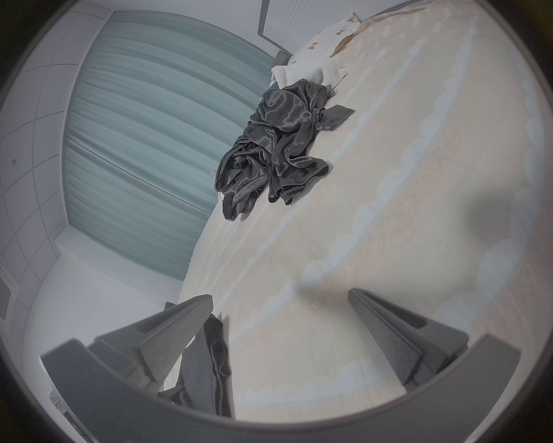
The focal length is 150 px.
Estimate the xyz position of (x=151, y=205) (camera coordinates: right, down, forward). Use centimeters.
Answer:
(-150.6, -19.8, 146.9)

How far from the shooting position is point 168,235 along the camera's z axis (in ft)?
5.710

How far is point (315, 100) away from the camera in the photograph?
208mm

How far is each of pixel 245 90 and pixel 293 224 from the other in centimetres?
150.8

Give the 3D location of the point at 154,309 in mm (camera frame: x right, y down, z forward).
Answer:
(-1917, 1360, 1703)

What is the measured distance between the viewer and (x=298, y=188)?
0.160 meters

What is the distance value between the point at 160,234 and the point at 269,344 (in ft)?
7.322

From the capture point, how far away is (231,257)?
0.929 feet

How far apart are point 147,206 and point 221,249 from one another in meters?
1.807

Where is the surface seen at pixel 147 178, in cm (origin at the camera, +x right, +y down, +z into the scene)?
(-142.2, -48.2, 128.9)

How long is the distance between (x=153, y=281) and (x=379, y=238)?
3.012 meters

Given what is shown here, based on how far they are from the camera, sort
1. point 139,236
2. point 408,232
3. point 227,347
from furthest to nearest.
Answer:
1. point 139,236
2. point 227,347
3. point 408,232

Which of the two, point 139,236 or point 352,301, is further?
point 139,236

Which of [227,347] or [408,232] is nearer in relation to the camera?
[408,232]

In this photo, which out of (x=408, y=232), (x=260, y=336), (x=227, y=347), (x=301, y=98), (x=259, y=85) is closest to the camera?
(x=408, y=232)

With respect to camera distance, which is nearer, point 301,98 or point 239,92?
point 301,98

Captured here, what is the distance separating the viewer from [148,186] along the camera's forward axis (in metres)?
1.338

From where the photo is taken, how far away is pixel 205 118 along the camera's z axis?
112.0 cm

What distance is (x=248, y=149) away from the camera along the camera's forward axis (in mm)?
299

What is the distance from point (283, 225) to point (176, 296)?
9.221ft

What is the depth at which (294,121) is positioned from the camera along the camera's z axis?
0.745ft

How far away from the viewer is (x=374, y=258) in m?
0.074

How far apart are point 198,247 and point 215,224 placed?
22.69 inches
